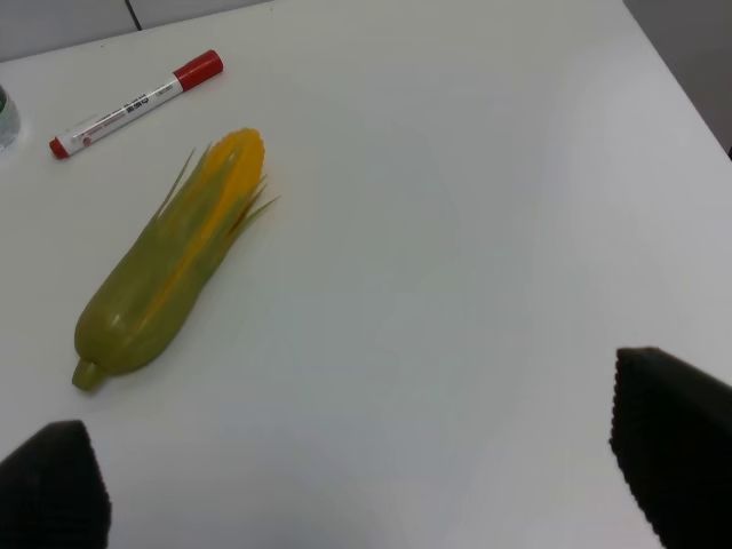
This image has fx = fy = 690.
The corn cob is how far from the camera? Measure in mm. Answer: Approximately 430 mm.
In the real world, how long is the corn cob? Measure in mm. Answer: Approximately 203 mm.
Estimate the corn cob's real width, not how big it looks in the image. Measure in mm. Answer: Approximately 50 mm.
